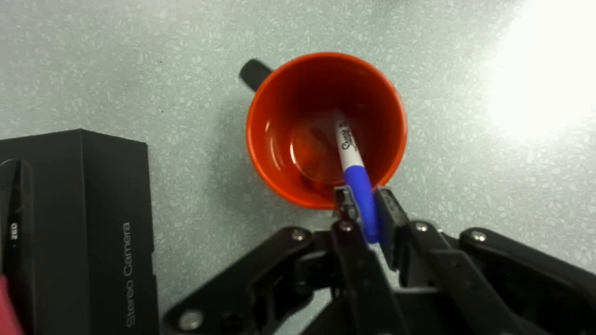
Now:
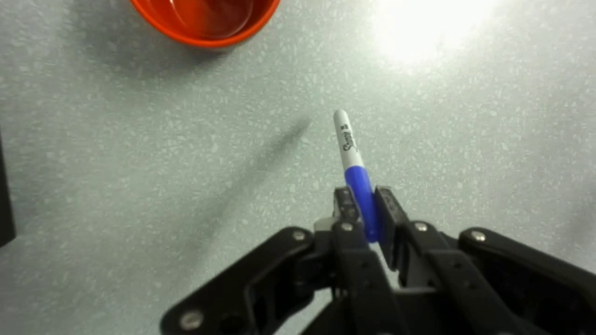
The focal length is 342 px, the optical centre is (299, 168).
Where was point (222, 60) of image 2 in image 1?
hidden
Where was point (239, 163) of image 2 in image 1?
hidden
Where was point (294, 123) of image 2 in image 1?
hidden
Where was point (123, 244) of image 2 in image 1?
out of view
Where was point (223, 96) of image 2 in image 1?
hidden
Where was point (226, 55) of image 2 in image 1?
hidden
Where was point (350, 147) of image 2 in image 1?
moved
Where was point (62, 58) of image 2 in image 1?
[207, 212]
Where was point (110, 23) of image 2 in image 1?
[245, 177]
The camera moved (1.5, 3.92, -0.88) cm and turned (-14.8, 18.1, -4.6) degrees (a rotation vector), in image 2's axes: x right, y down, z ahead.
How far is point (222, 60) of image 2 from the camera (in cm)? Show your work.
Same point in image 1: hidden, so can't triangulate
Depth by eye ≈ 27.2 cm
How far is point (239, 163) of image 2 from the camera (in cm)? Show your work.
Same point in image 1: hidden, so can't triangulate
Depth by eye ≈ 29.0 cm
